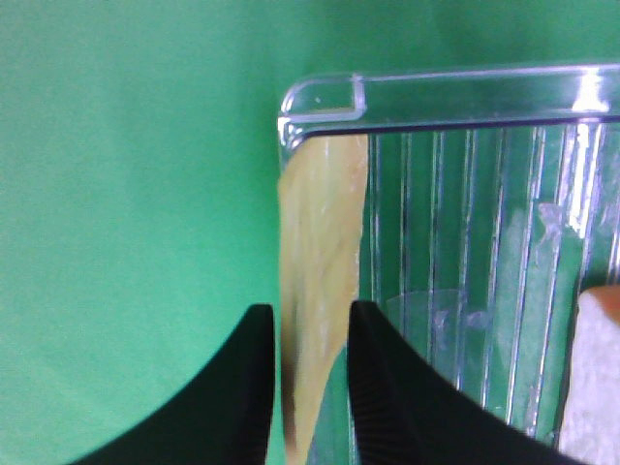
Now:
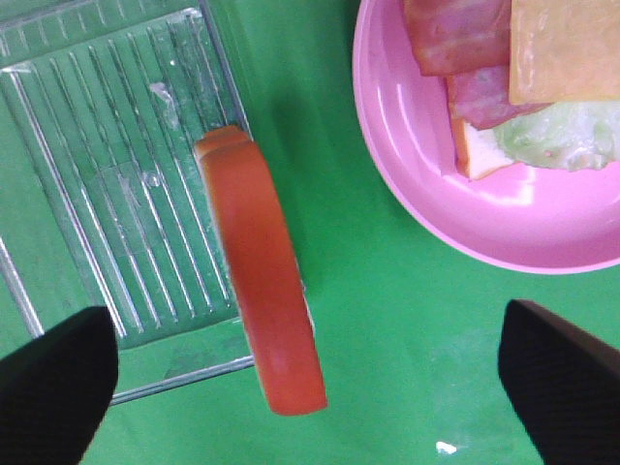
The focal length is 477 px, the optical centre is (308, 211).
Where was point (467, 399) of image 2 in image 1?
out of view
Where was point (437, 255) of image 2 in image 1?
out of view
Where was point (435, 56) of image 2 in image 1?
out of view
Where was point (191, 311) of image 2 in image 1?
out of view
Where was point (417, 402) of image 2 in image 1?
out of view
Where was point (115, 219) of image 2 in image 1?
hidden
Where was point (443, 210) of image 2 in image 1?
out of view
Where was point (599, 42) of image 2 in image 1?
out of view
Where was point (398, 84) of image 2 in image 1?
out of view
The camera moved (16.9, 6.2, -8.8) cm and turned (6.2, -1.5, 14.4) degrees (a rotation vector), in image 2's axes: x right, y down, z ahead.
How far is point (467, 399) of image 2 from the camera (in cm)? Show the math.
Match in image 1: out of view, so can't triangulate
Depth ≈ 30.0 cm
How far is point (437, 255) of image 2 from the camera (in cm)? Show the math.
Match in image 1: out of view, so can't triangulate
Depth ≈ 28.0 cm
